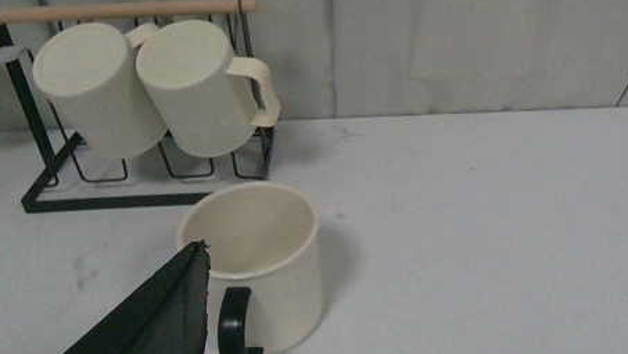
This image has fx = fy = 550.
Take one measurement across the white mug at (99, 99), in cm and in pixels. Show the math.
Real size ≈ 11.6 cm
Endpoints: (91, 22), (105, 156)
Apparent size = √((105 − 91)² + (156 − 22)²) = 135 px
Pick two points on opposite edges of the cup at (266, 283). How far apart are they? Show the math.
Real size ≈ 12.1 cm
Endpoints: (232, 187), (290, 348)
Apparent size = √((290 − 232)² + (348 − 187)²) = 171 px
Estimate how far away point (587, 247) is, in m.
0.467
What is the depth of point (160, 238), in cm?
48.8
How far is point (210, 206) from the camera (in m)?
0.393
